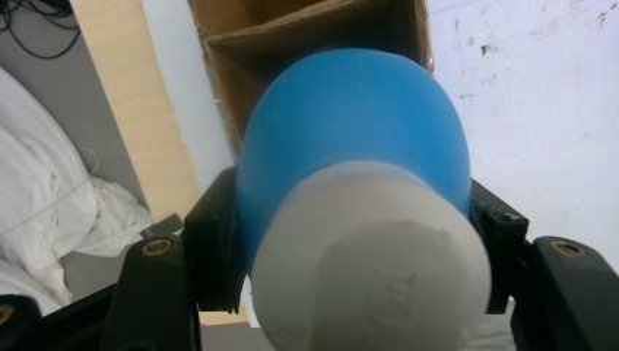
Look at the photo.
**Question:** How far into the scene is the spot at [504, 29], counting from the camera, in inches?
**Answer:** 10.5 in.

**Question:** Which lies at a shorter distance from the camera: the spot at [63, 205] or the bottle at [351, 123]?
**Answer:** The bottle at [351, 123].

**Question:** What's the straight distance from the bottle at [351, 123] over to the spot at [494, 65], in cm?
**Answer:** 26.6 cm.

